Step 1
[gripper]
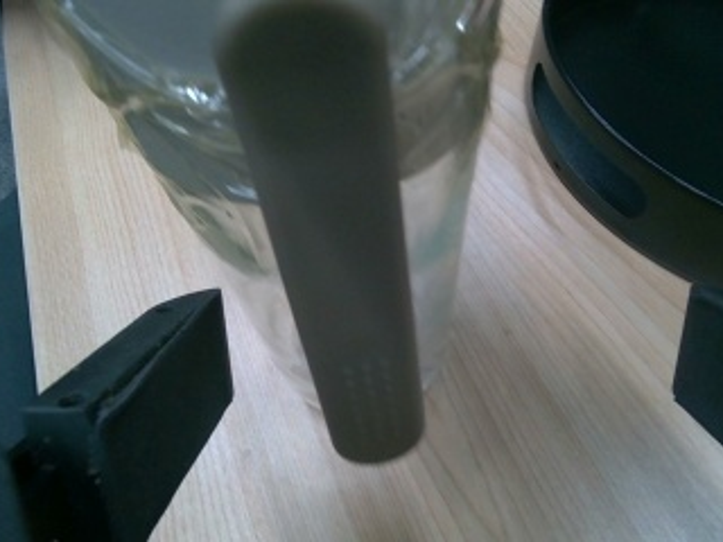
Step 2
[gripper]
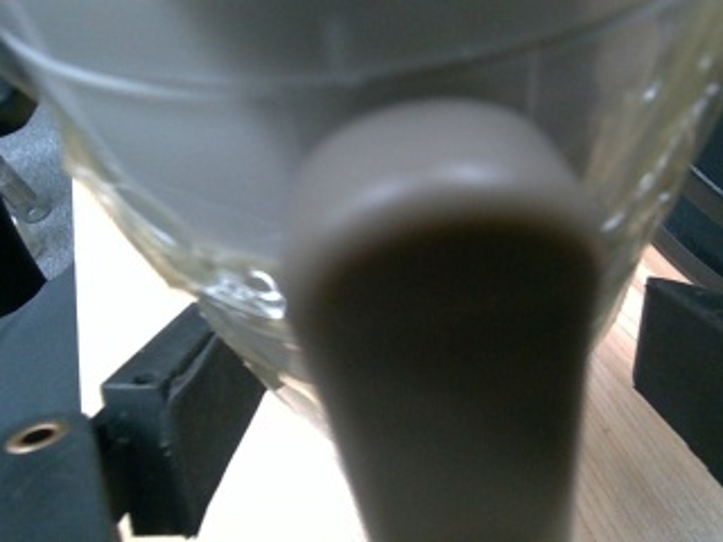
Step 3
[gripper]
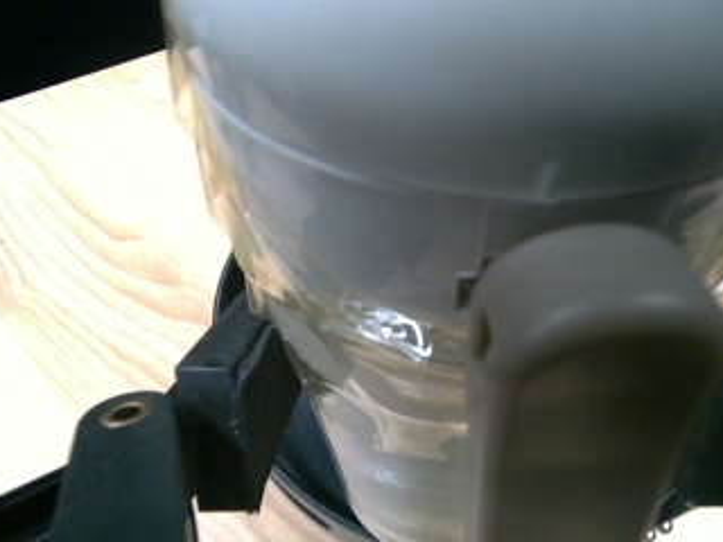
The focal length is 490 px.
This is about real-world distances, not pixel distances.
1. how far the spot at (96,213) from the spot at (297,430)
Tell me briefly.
Straight line: 21.3 centimetres.
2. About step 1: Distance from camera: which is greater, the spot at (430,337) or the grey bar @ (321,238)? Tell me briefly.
The spot at (430,337), I'd say.
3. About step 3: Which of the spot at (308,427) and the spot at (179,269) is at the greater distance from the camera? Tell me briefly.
The spot at (179,269), by depth.
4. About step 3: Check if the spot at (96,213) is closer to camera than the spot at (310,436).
No
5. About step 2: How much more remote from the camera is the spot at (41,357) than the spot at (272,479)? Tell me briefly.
Looks like 9.5 centimetres.
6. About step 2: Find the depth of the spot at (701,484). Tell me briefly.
Looks like 13.4 centimetres.
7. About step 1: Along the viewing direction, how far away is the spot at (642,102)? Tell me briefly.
23.5 centimetres or so.
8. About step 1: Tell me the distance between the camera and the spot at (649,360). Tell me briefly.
Roughly 16.8 centimetres.
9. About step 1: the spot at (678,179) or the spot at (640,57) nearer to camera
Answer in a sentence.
The spot at (678,179) is closer.
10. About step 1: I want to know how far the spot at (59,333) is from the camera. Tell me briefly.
Approximately 19.4 centimetres.
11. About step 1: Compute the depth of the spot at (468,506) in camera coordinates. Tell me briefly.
Roughly 14.8 centimetres.
